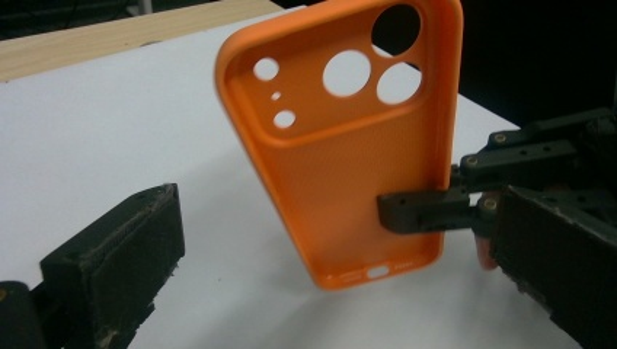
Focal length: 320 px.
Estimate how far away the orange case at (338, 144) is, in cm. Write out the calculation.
Physical size ≈ 8.1 cm
Edge pixels: (245, 144), (450, 144)
Size in the image = 450 - 245 = 205 px
Depth = focal length × physical size / size in the image = 320 × 8.1 / 205 = 12.6 cm
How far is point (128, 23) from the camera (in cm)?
38.8
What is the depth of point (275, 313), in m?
0.19
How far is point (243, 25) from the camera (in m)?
0.41
